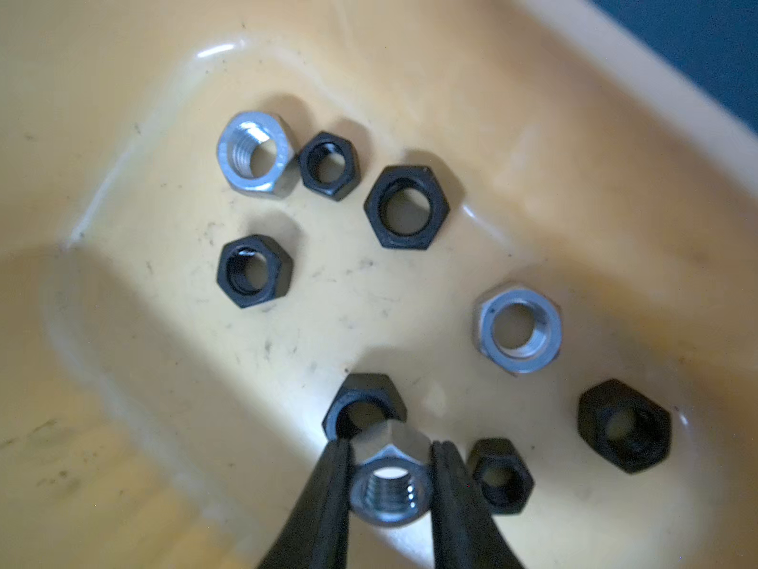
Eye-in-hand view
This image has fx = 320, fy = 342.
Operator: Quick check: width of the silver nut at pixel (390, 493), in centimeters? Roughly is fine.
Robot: 2
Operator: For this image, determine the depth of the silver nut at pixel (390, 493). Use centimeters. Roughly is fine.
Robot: 8
